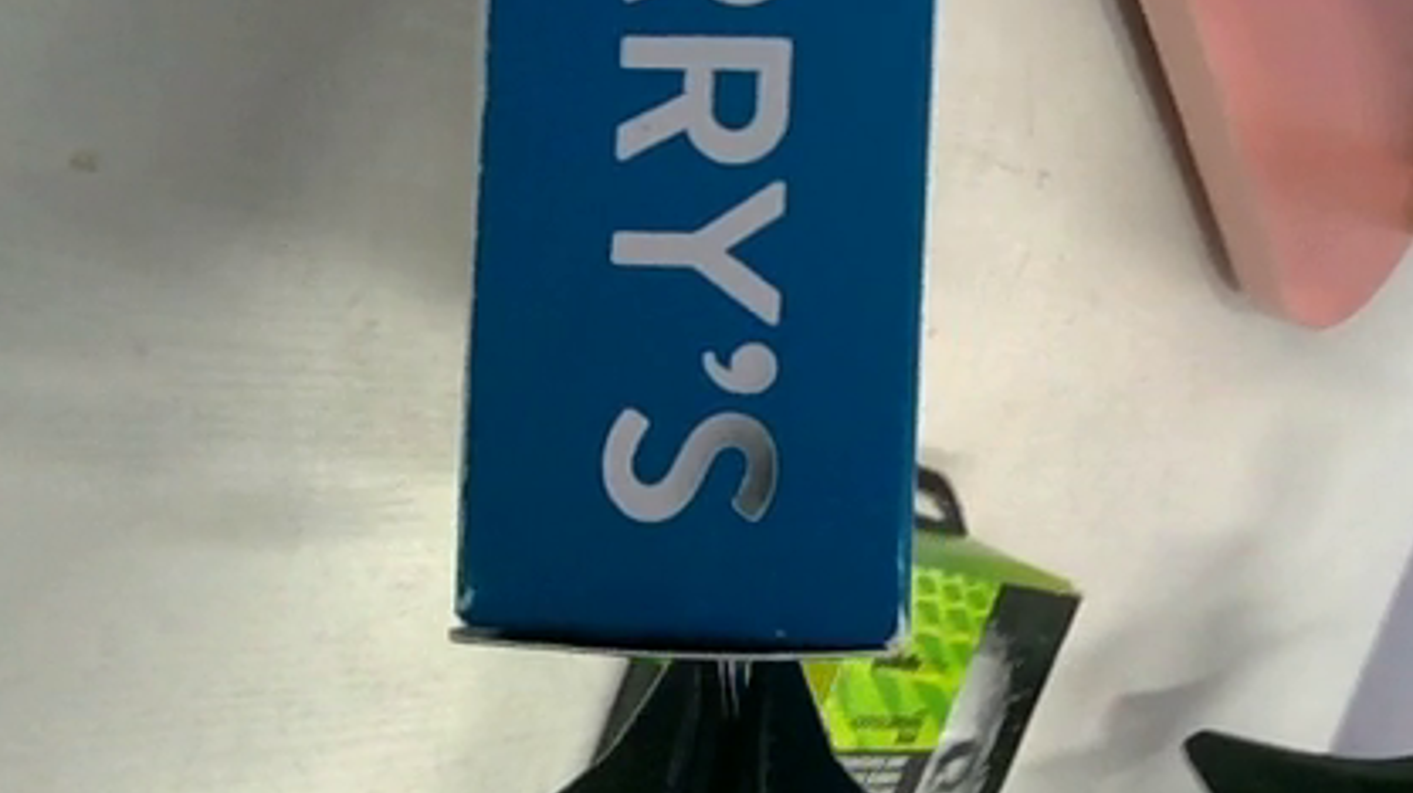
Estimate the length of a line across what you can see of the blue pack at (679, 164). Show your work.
Physical size: about 3.5 cm
Opposite edges: (483, 156), (923, 175)
Size in the image = sqrt((923 - 483)^2 + (175 - 156)^2) = 440 px
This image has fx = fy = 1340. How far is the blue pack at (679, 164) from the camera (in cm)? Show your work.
Distance from the camera = focal length * physical size / size in the image = 1340 * 3.5 / 440 = 10.7 cm
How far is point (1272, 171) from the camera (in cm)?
39.8
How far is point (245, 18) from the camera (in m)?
0.190
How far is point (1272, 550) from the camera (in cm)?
62.3
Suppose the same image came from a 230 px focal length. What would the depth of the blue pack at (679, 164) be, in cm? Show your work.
Distance from the camera = focal length * physical size / size in the image = 230 * 3.5 / 440 = 1.8 cm
